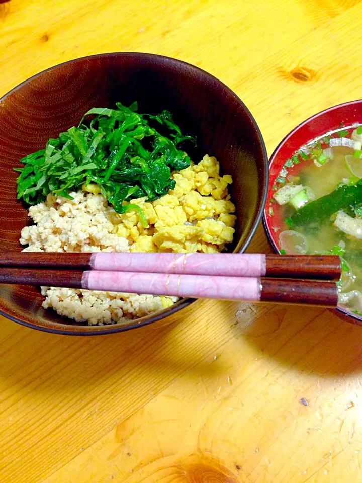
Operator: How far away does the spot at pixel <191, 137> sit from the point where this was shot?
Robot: 0.30 metres.
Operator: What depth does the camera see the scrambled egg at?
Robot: 0.28 metres.
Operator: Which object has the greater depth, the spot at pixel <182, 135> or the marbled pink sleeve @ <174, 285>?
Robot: The spot at pixel <182, 135>.
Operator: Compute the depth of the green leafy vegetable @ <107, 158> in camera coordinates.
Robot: 0.29 metres.
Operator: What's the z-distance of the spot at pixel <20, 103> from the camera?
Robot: 0.28 metres.
